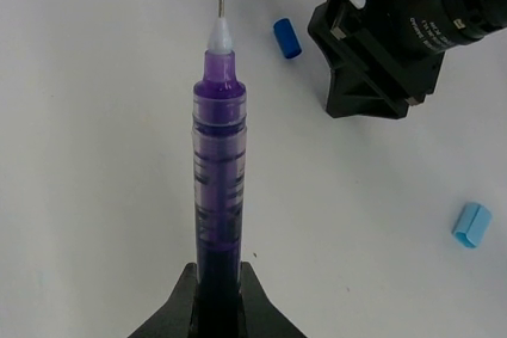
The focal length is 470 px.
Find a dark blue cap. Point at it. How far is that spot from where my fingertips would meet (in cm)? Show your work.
Where the fingertips would meet: at (218, 273), depth ≈ 14.9 cm
Dark blue cap: at (286, 40), depth ≈ 39.7 cm
Forward = object depth - fingertip depth = 39.7 - 14.9 = 24.8 cm
Right of the fingertips ≈ 5.5 cm
Down from the fingertips ≈ -16.7 cm
Distance = √(forward² + right² + down²) = √(24.8² + 5.5² + (-16.7)²) = 30.4 cm
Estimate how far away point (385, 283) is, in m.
0.383
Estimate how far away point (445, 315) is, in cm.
39.7
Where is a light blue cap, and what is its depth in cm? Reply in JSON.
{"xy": [473, 223], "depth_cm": 41.4}
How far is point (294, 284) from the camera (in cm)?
35.4
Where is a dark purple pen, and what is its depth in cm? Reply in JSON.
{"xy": [218, 93], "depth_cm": 8.0}
